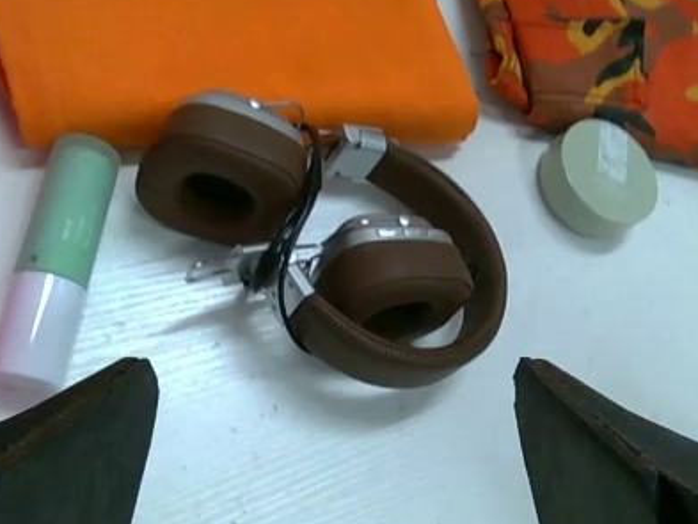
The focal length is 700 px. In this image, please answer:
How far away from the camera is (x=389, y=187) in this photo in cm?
39.6

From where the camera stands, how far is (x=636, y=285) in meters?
0.456

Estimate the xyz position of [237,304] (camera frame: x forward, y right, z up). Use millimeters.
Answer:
(352, -56, -22)

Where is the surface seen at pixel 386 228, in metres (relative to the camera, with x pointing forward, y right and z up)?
(0.318, 0.017, 0.015)

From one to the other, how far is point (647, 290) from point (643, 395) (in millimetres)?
74

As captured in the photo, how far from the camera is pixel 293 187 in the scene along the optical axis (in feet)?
1.036

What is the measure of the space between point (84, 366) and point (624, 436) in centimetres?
27.1

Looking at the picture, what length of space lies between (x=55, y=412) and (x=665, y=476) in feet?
0.286

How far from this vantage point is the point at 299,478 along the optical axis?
12.96 inches

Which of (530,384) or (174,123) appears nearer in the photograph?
(530,384)

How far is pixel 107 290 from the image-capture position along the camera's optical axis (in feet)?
1.087

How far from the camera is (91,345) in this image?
0.319 m

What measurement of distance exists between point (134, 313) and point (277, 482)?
0.346ft

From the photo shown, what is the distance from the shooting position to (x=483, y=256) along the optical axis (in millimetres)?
372

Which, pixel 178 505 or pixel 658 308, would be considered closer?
pixel 178 505

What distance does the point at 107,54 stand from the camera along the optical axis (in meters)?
0.341

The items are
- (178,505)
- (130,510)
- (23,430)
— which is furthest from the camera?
(178,505)

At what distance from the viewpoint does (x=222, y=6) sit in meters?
0.381

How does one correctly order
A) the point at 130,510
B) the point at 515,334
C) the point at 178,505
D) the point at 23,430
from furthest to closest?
the point at 515,334 → the point at 178,505 → the point at 130,510 → the point at 23,430

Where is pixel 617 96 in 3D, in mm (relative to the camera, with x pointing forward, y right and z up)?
(476, 184, 113)

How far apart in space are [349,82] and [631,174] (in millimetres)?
197

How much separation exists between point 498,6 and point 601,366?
0.245 metres

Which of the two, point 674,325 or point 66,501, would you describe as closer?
point 66,501
